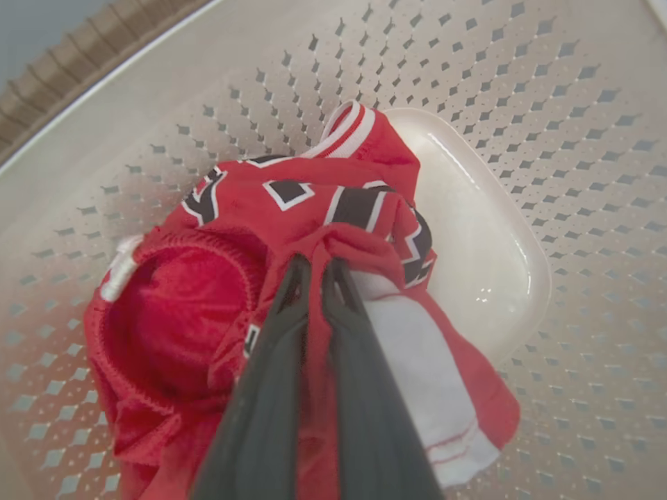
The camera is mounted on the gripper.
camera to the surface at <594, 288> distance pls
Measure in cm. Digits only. 22.2
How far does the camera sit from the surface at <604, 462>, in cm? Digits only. 15.3
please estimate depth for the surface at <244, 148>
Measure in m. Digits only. 0.174
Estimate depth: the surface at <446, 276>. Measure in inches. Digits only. 10.0
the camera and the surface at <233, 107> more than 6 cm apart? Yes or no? yes
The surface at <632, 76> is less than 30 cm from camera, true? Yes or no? yes
